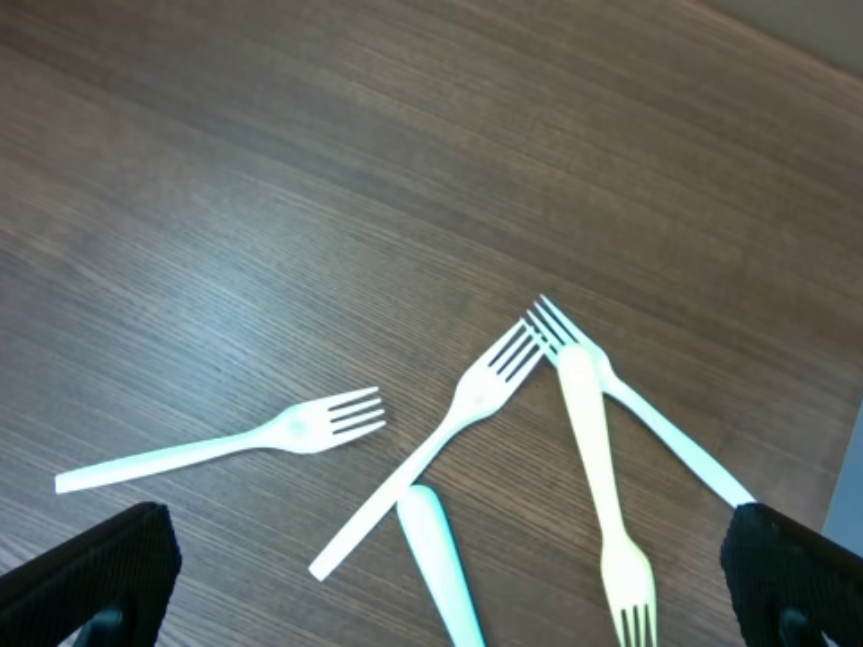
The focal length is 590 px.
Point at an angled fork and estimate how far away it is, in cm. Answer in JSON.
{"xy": [317, 425], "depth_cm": 30.9}
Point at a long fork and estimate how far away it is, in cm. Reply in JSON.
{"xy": [497, 374], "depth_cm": 32.6}
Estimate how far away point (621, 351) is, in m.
0.341
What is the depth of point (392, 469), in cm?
31.0
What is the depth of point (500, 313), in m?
0.341
